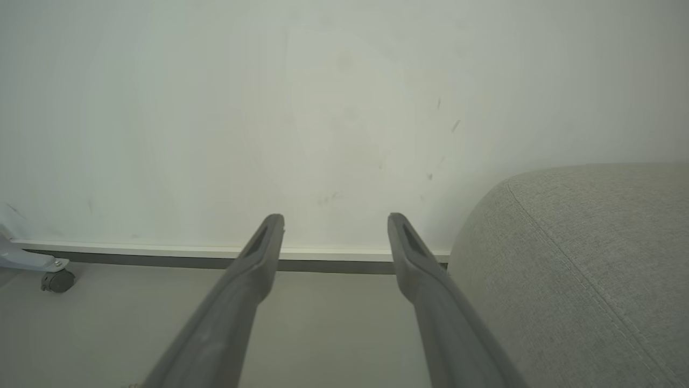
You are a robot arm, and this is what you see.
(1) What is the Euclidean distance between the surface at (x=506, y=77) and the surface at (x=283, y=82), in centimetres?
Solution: 32.5 centimetres
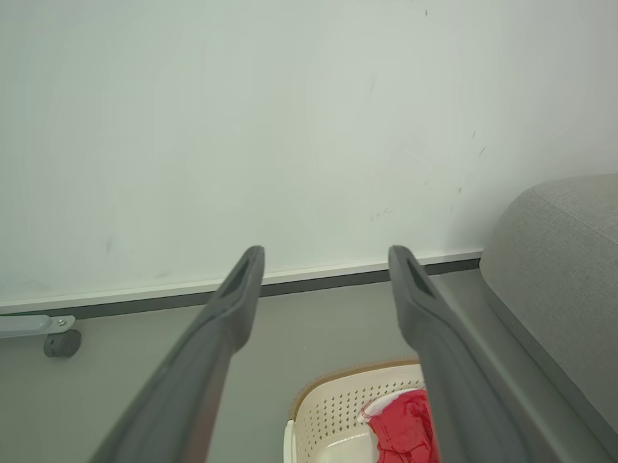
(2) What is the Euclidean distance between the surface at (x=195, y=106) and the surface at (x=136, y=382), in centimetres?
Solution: 51.8 centimetres
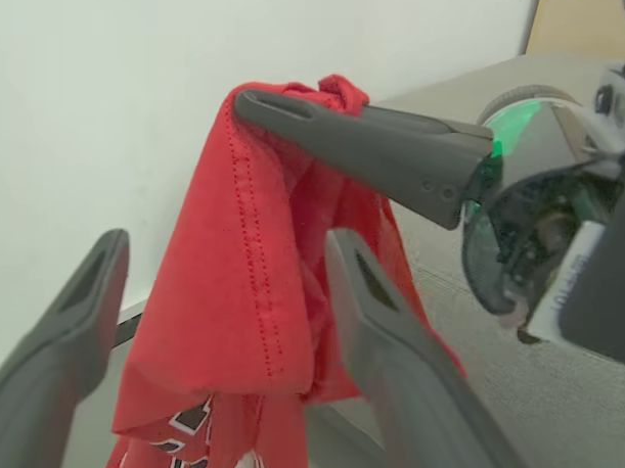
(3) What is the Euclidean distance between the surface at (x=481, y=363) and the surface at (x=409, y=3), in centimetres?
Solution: 78.5 centimetres
